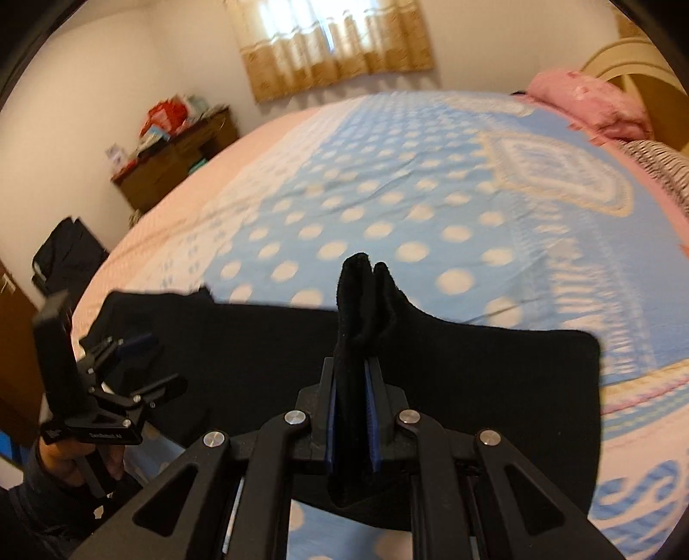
<question>Point (501, 494) — depth?</question>
<answer>0.041 metres</answer>
<question>Please tell me the depth of point (502, 250) as seen from the camera.</question>
<answer>0.238 metres</answer>
<question>Is it the case that the bedspread @ (388, 194) is closer to the camera than point (281, 392)?</question>
<answer>nope</answer>
<question>Is point (434, 107) further back in the scene than point (257, 292)?</question>
<answer>yep</answer>
